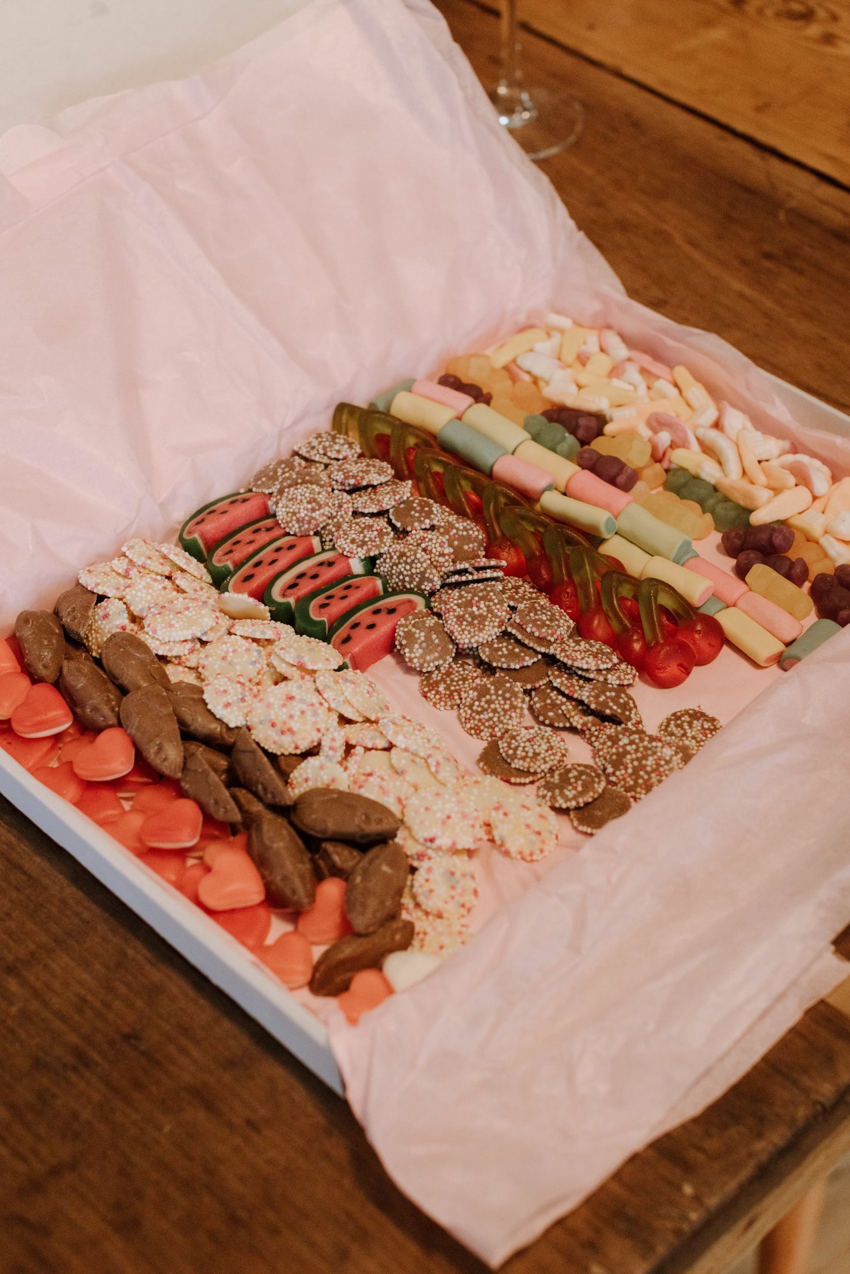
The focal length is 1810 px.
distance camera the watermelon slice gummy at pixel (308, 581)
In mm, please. The depth is 730 mm.
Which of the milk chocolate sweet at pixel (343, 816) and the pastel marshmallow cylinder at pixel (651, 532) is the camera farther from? The pastel marshmallow cylinder is more distant.
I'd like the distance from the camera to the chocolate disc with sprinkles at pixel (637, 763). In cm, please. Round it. It's roughly 67 cm from the lens.
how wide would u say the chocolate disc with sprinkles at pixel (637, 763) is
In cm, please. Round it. Around 3 cm, I'd say.
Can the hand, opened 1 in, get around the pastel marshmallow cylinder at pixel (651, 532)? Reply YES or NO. YES
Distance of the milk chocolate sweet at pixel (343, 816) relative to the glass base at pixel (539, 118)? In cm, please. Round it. It's about 53 cm.
